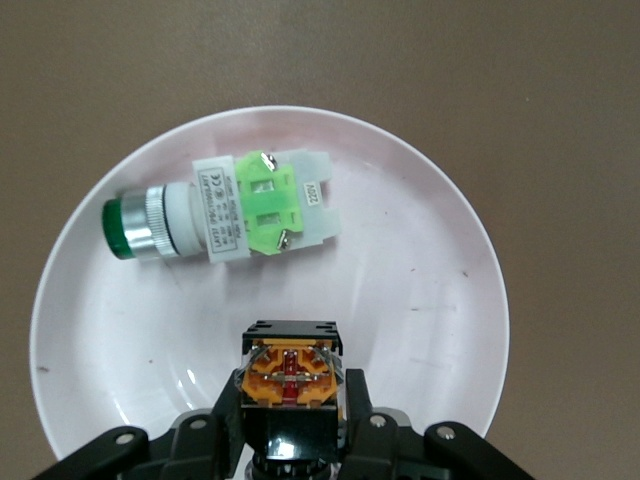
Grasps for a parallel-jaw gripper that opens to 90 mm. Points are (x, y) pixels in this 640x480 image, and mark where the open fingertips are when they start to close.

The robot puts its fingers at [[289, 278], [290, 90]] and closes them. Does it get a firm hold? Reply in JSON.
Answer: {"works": true}

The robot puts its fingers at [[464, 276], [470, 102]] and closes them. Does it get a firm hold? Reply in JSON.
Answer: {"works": false, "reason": "slips"}

